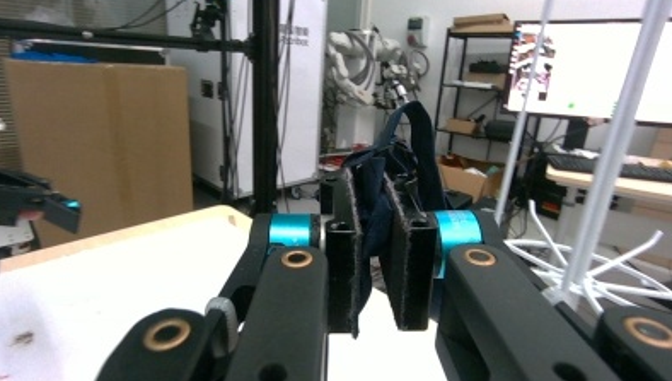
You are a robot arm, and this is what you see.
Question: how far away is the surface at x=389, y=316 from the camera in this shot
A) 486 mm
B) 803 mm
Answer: A) 486 mm

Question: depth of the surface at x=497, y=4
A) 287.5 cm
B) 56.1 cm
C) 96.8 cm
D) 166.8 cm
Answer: A) 287.5 cm

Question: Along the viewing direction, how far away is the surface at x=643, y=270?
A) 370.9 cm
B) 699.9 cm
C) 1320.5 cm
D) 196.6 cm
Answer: D) 196.6 cm

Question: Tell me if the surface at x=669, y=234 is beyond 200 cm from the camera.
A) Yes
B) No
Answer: B) No

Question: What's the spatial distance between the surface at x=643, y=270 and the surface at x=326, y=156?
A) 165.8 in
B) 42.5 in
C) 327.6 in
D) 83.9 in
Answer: D) 83.9 in

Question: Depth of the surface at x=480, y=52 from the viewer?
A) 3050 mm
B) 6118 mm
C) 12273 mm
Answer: A) 3050 mm

